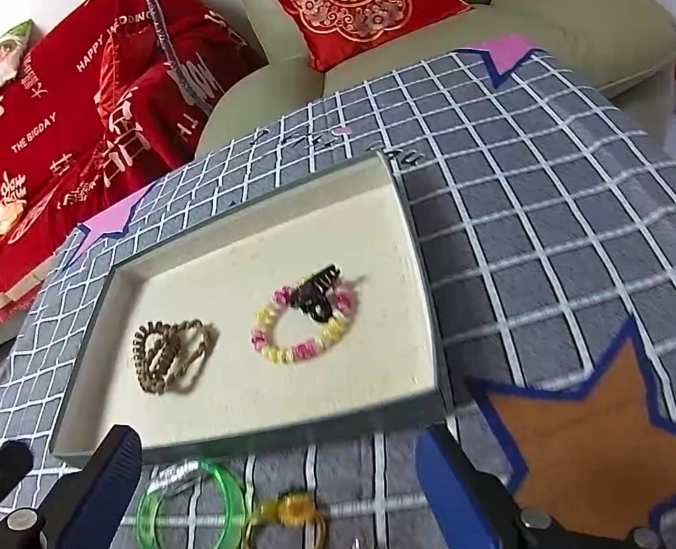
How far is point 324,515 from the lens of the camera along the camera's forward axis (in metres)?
0.195

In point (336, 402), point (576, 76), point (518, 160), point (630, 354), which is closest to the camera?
point (630, 354)

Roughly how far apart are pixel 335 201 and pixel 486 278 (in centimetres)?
15.3

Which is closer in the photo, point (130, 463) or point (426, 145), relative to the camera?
point (130, 463)

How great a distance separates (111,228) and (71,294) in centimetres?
12.7

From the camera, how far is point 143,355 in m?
0.306

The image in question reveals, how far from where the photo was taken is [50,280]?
55.0cm

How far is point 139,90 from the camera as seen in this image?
0.861m

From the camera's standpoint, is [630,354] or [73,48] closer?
[630,354]

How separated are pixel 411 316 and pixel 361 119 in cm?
27.2

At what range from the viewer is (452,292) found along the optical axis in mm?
258

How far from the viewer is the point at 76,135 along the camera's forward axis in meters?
1.423

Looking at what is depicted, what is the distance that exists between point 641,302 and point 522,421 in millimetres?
101

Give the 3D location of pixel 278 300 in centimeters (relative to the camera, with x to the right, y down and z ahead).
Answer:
(-4.1, 1.8, 29.7)

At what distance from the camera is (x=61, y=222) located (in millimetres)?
1072

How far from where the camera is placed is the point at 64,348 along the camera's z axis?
1.346ft

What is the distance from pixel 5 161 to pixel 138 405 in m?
1.876

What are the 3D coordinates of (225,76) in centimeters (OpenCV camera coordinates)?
(-33.7, -64.1, 124.2)

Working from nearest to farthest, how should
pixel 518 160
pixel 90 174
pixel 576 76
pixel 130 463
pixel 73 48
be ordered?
pixel 130 463, pixel 518 160, pixel 576 76, pixel 90 174, pixel 73 48

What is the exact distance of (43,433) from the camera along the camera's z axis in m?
0.326

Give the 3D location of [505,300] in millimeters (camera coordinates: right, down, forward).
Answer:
(99, 13, 240)

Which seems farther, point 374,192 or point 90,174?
point 90,174

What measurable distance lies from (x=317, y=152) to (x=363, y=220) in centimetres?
13.7
